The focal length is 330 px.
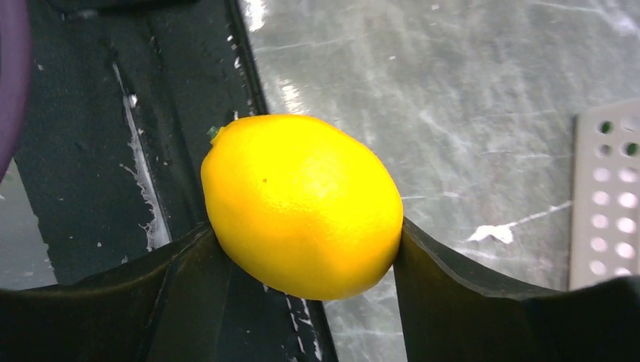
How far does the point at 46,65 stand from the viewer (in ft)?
0.524

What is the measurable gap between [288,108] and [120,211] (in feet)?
0.342

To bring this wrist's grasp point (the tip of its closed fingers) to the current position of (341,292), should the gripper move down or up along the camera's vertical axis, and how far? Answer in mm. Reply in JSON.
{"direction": "down", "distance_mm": 21}

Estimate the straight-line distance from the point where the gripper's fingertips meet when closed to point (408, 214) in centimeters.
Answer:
7.9

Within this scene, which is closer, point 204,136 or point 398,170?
point 204,136

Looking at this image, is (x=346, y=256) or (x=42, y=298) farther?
(x=346, y=256)

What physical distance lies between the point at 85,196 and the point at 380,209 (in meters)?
0.150

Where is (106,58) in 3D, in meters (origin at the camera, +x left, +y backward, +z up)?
(0.113, -0.166, 0.062)

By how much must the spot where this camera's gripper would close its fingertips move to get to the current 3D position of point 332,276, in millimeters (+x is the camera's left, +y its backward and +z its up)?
(-8, 42, -13)

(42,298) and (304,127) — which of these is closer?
(42,298)

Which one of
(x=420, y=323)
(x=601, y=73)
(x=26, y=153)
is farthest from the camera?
(x=601, y=73)

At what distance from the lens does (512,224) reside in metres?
0.218

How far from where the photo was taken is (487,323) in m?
0.059

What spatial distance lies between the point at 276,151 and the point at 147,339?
62 mm

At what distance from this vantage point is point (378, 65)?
0.650 feet

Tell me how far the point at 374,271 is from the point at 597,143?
0.624ft

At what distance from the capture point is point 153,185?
17.1cm

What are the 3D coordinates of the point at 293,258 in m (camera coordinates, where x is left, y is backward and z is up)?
(0.010, -0.105, -0.025)

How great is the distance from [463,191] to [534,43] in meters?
0.113

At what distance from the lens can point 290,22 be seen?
0.616 ft

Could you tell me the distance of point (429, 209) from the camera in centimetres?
20.6

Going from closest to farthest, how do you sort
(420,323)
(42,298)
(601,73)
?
(42,298), (420,323), (601,73)

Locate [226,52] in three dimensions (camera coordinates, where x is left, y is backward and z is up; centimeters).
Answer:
(5.5, -18.0, 7.0)

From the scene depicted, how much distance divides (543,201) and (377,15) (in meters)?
0.166

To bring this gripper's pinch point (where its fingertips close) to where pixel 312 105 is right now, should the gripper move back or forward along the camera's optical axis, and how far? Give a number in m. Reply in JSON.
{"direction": "forward", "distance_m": 0.042}

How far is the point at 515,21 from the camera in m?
0.216

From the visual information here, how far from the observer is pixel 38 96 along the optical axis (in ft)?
0.523
